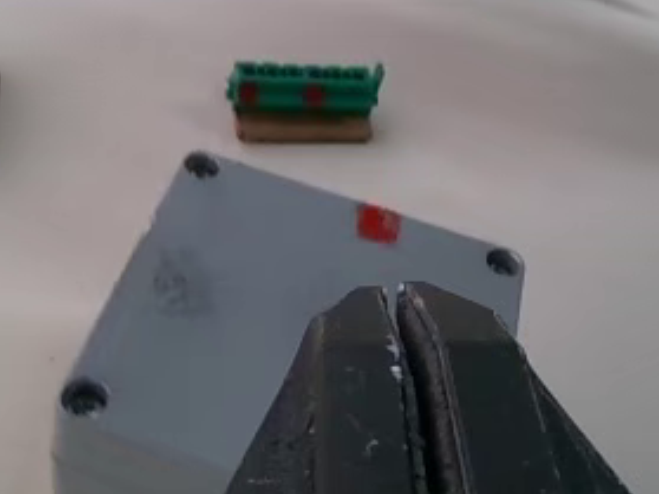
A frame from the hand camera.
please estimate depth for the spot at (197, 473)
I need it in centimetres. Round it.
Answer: 14 centimetres.
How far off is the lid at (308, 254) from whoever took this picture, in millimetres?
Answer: 175 millimetres.
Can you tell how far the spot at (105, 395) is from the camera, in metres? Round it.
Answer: 0.15 metres.
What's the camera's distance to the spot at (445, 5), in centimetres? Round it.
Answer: 34 centimetres.
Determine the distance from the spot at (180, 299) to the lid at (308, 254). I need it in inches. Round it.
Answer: 1 inch.
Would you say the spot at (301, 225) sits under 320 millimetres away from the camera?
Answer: Yes.
